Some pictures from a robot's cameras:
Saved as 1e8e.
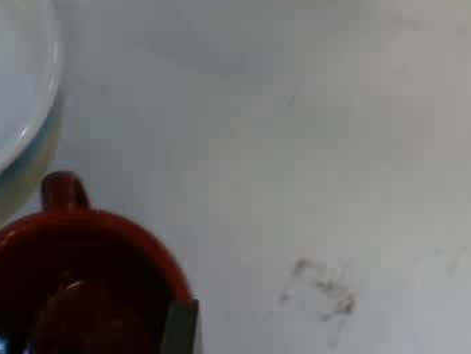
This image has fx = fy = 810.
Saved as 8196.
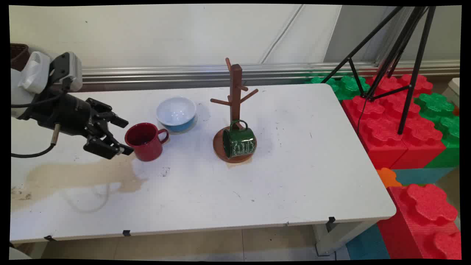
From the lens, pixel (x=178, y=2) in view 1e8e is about 446 millimeters away.
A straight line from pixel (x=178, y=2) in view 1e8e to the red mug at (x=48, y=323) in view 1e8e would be 185 millimeters long.
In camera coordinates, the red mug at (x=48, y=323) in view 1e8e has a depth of 389 millimeters.
